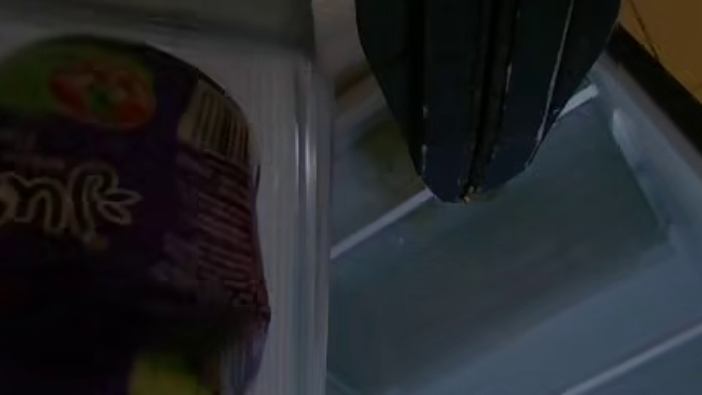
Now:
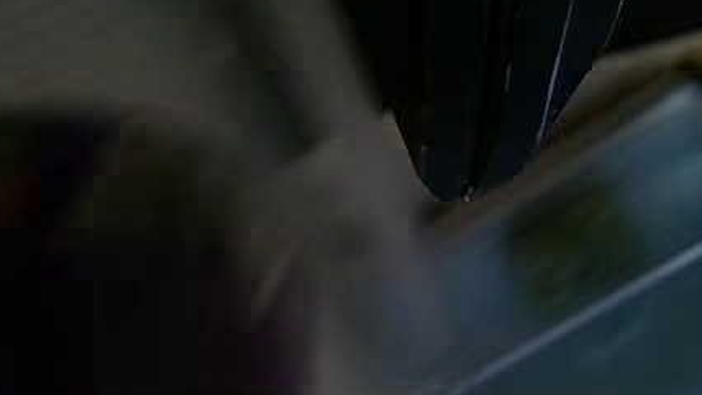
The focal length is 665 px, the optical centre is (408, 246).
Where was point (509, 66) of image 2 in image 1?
on the gripper
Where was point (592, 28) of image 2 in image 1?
on the gripper
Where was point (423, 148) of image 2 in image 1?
on the gripper
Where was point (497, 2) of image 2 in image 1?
on the gripper
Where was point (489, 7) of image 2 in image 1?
on the gripper
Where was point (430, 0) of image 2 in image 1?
on the gripper
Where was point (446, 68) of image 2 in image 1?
on the gripper
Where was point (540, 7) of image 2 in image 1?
on the gripper
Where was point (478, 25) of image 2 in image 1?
on the gripper
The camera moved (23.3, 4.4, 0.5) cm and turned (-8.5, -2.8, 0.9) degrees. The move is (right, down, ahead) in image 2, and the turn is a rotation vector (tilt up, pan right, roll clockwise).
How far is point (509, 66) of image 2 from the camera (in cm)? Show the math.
Match in image 1: it moves with the camera, so can't triangulate
Estimated depth ≈ 7.6 cm
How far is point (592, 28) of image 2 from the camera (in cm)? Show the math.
Match in image 1: it moves with the camera, so can't triangulate
Estimated depth ≈ 7.3 cm
